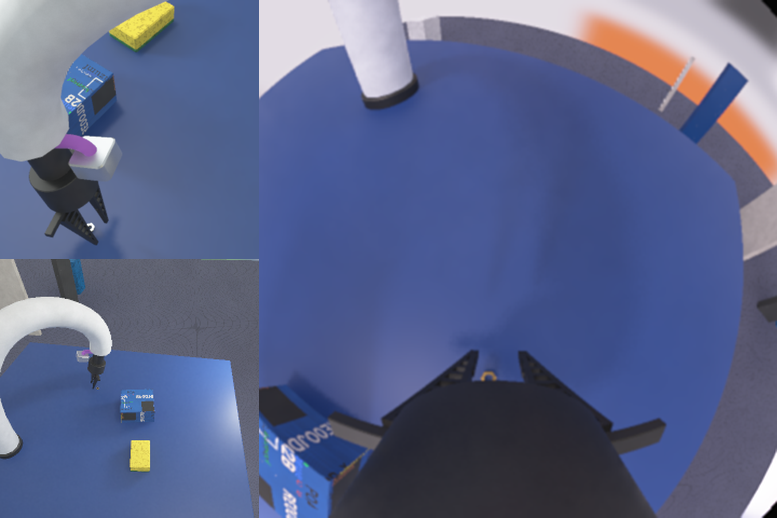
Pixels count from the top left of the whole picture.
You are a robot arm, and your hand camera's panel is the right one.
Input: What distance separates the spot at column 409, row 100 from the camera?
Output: around 23.9 centimeters
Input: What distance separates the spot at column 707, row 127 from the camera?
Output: around 85.4 centimeters
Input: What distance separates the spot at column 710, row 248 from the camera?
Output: around 22.2 centimeters
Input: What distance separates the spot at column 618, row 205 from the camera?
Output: around 21.6 centimeters
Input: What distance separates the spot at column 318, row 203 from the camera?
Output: around 17.5 centimeters
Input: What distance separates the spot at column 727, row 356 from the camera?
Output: around 18.0 centimeters
